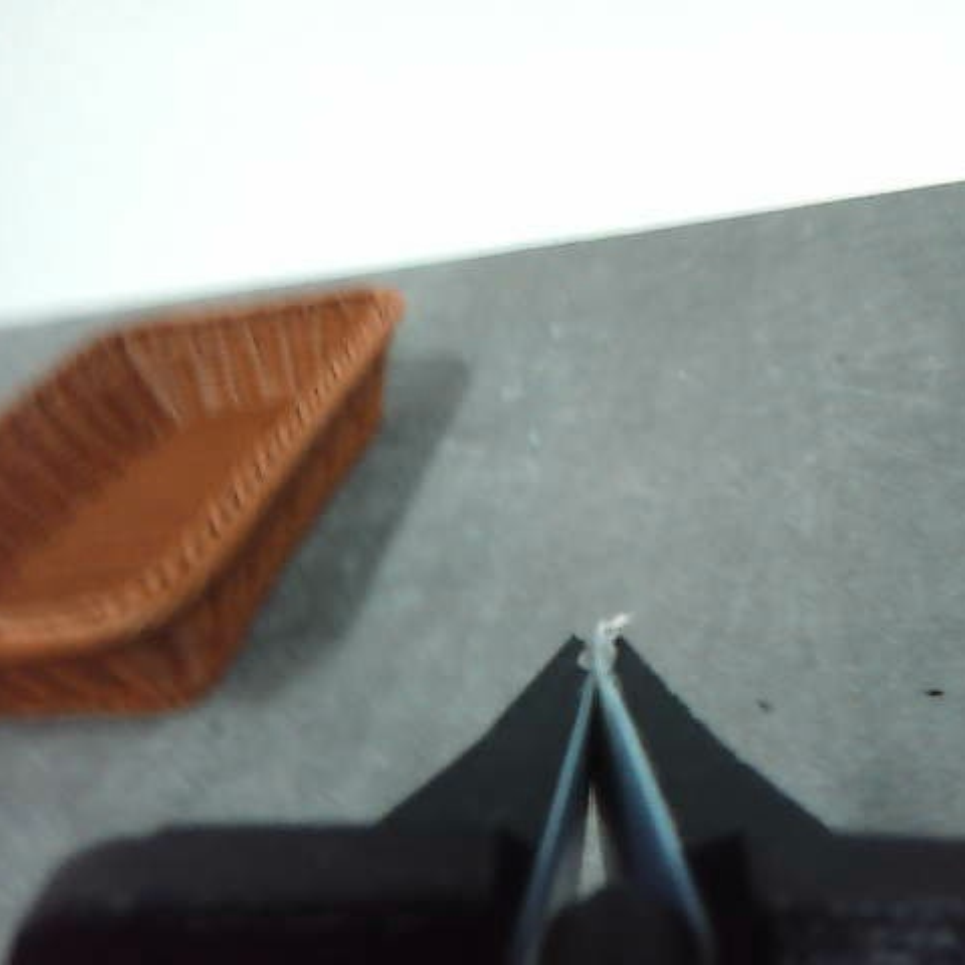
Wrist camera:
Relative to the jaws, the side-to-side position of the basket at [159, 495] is 23 cm to the left.
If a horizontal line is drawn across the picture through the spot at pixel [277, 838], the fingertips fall above it.
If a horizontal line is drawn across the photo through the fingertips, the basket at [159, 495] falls above it.
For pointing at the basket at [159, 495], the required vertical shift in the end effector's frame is down.
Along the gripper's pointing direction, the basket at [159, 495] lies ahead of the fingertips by 32 cm.
